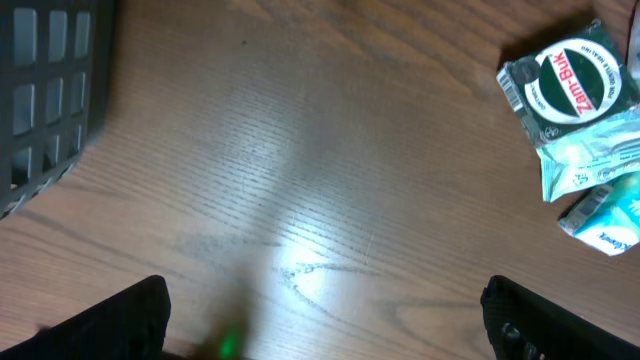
Prompt: how far till the fingertips are even with the teal packet at (601, 221)
[cm] Format: JSON
Response: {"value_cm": 14.7}

Prompt: What side-to-side motion aligns the claw with the teal packet at (601, 221) (cm)? Format: JSON Use signs: + is right.
Response: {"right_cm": 22.5}

